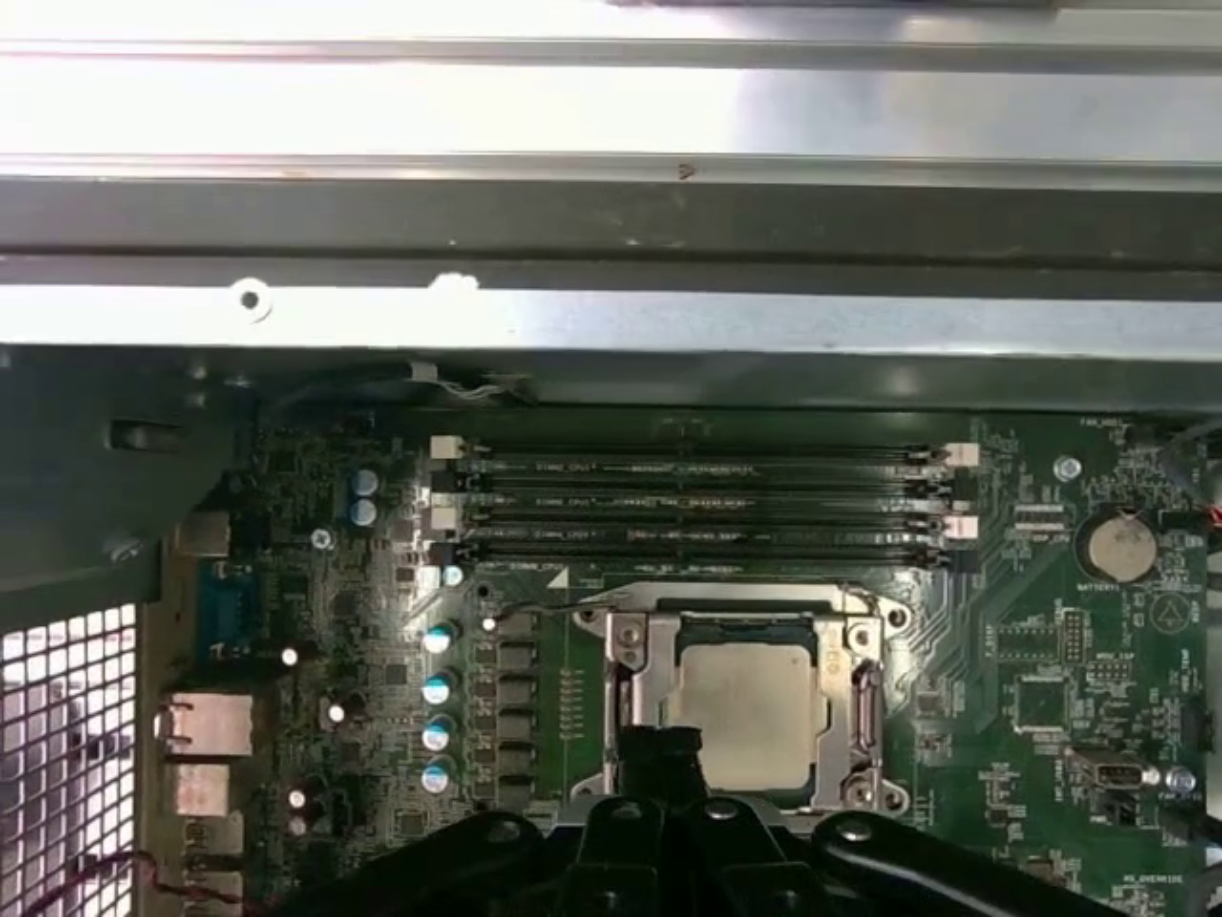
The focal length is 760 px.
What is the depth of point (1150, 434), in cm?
23.0
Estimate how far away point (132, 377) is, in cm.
14.5
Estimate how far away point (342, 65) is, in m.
0.257
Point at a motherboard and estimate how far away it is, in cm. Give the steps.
Location: (923, 619)
Endpoints: (199, 645), (1202, 667)
Apparent size = √((1202 − 199)² + (667 − 645)²) = 1003 px
Physical size ≈ 30.3 cm
Distance = focal length × physical size / apparent size = 760 × 30.3 / 1003 = 23.0 cm
